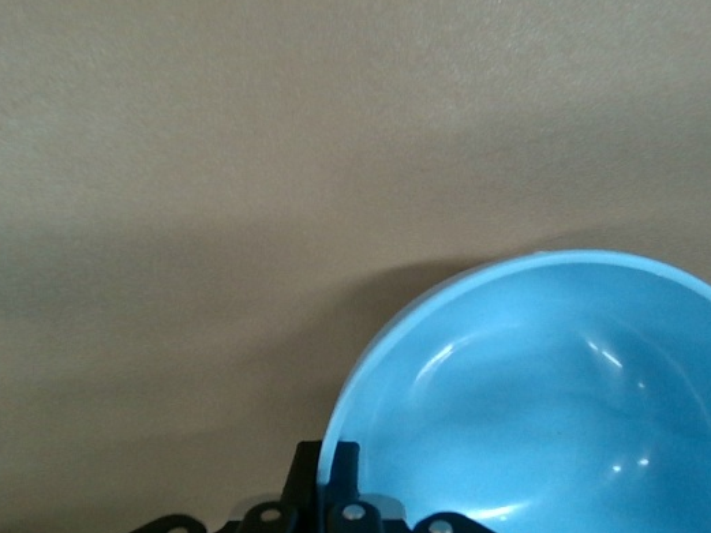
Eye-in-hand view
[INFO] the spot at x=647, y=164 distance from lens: 17.3 centimetres.
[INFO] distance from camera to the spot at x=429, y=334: 17.2 centimetres.
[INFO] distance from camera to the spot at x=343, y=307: 17.9 centimetres.
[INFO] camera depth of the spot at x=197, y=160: 16.6 centimetres.
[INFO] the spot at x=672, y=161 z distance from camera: 17.4 centimetres.
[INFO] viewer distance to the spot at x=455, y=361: 17.9 centimetres.
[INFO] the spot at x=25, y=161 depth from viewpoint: 16.3 centimetres.
